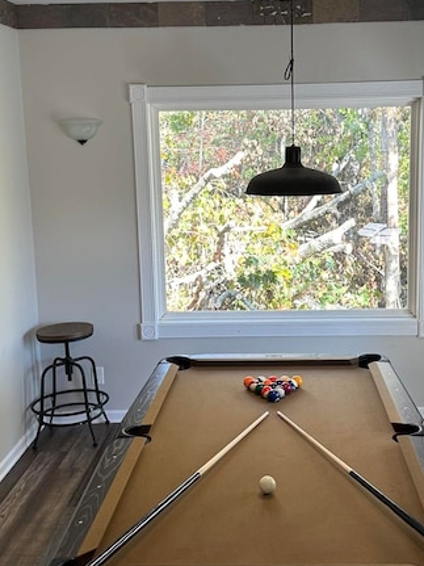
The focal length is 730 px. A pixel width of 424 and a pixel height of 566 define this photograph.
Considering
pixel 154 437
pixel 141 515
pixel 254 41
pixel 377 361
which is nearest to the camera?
pixel 141 515

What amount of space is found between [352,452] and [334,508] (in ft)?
1.37

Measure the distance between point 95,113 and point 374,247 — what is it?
2.12 m

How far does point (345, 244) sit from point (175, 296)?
4.15ft

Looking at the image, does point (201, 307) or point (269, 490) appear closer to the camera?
point (269, 490)

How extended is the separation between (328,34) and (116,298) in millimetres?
2287

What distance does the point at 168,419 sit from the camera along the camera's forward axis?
312 cm

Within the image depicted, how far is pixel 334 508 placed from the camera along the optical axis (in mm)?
2323

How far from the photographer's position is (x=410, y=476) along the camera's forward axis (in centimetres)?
248

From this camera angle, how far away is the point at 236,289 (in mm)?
5186

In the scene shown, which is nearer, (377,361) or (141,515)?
(141,515)

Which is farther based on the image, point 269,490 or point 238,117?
point 238,117

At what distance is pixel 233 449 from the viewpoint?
9.15 ft

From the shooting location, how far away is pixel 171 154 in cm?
506

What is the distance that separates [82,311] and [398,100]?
2.60 meters

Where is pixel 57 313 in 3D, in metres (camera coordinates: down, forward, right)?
(0.21, 5.20, -1.08)

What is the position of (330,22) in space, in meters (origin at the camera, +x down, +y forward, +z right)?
(-1.69, 4.65, 0.77)

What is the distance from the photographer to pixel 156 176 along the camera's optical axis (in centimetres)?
503

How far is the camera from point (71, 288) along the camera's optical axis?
5158 millimetres

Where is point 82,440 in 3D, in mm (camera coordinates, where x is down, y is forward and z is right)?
(1061, 5009, -870)

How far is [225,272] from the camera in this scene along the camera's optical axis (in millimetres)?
5165

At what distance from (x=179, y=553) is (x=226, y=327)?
299 cm

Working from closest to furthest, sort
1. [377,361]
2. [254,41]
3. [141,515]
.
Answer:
[141,515]
[377,361]
[254,41]
